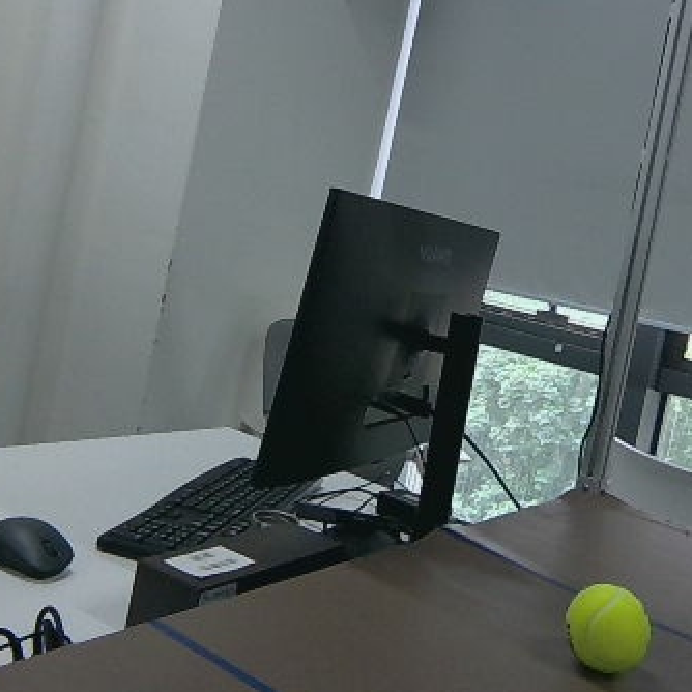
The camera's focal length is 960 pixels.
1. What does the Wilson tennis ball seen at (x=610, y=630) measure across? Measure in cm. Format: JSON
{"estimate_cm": 6.5}
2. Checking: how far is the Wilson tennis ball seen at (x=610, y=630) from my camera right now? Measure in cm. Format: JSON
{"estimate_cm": 75.7}
